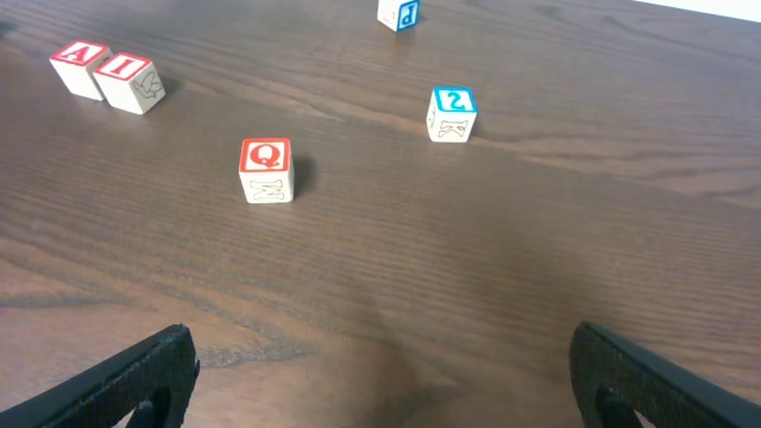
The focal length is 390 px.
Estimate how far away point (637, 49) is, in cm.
42.4
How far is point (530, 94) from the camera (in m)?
0.355
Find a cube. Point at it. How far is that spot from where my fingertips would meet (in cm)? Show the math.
Where the fingertips would meet: at (376, 353), depth ~ 9.5 cm
Cube: at (127, 79), depth ~ 27.6 cm
Forward = object depth - fingertip depth = 27.6 - 9.5 = 18.1 cm
Right of the fingertips ~ -18.0 cm
Down from the fingertips ~ -13.1 cm
Distance = sqrt(forward**2 + right**2 + down**2) = sqrt(18.1**2 + (-18.0)**2 + (-13.1)**2) = 28.7 cm
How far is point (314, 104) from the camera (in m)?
0.322
